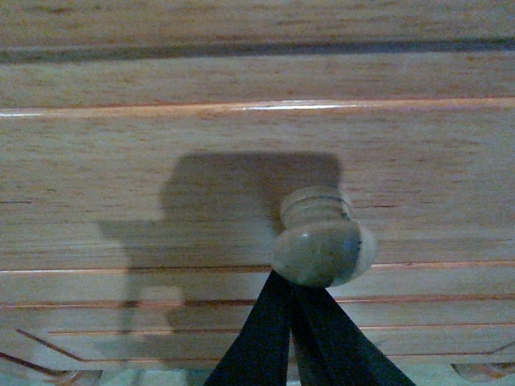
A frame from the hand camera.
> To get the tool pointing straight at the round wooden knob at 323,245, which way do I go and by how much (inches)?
0.2 inches right and 1.0 inches up to line up with the round wooden knob at 323,245.
